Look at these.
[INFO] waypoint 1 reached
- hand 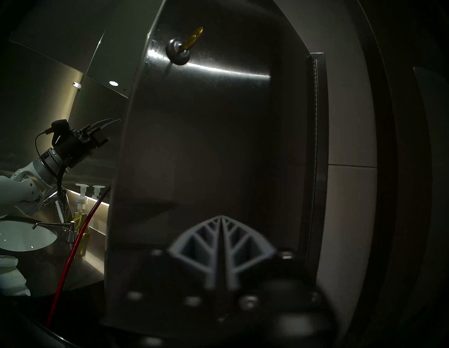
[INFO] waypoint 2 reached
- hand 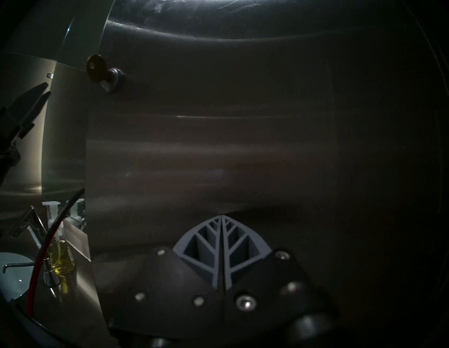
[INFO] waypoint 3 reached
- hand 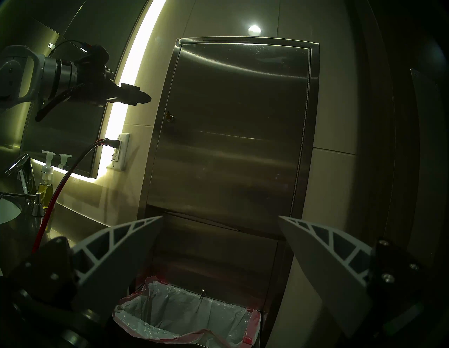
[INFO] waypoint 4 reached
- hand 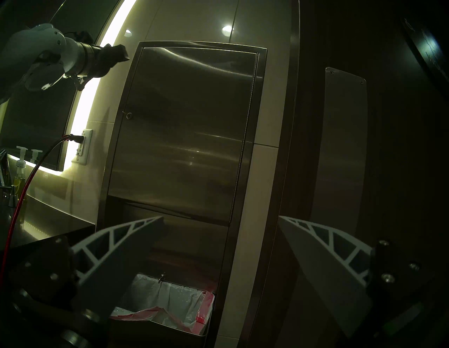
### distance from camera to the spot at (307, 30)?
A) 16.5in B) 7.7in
A

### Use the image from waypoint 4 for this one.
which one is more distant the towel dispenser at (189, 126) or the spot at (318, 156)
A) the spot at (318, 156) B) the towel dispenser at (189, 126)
B

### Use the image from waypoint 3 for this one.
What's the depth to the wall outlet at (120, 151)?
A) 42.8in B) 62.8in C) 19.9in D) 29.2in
C

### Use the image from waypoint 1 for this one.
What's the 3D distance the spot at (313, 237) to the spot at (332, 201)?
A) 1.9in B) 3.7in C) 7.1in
B

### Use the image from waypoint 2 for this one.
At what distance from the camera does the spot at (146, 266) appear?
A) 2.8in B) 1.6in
A

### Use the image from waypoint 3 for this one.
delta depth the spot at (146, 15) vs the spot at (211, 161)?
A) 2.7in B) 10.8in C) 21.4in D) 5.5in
A

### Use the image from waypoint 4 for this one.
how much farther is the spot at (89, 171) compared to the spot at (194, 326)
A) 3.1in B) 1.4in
A

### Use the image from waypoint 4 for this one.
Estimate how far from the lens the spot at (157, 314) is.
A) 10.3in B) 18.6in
B

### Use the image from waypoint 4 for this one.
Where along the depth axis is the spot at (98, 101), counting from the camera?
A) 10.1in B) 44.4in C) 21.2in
C

